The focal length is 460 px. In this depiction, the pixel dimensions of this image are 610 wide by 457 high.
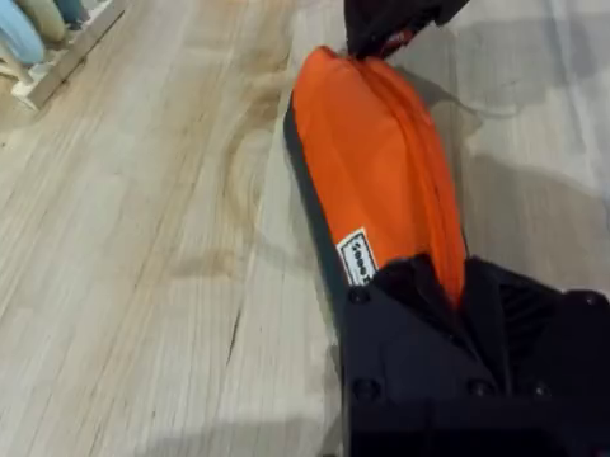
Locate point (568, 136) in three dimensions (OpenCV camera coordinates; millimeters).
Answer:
(195, -68, 331)

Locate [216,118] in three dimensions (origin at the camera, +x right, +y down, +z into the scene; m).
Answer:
(-0.066, -0.082, 0.353)

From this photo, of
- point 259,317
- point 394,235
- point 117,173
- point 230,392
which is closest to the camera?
point 394,235

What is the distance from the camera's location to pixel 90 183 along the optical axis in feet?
1.076

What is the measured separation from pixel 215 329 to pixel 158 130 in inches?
6.41

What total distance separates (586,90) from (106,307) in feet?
1.246

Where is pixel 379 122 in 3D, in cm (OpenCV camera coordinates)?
(3.4, -4.8, 20.9)

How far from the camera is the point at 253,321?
0.272 meters

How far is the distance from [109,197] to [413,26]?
226 millimetres

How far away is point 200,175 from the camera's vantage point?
327mm

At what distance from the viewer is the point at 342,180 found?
224 millimetres

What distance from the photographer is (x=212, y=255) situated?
295mm

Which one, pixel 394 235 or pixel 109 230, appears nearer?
pixel 394 235

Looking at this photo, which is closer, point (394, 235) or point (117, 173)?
point (394, 235)

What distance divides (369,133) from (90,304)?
194mm

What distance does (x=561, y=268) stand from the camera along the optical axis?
0.279 meters

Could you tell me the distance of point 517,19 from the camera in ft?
1.301

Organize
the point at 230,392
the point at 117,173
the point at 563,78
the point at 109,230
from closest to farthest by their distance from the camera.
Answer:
the point at 230,392
the point at 109,230
the point at 117,173
the point at 563,78

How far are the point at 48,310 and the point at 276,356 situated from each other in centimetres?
13.9

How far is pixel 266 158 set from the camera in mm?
333

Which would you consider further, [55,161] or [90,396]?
[55,161]

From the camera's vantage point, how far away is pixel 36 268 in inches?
11.71

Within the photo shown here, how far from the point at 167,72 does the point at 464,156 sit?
24.2 centimetres
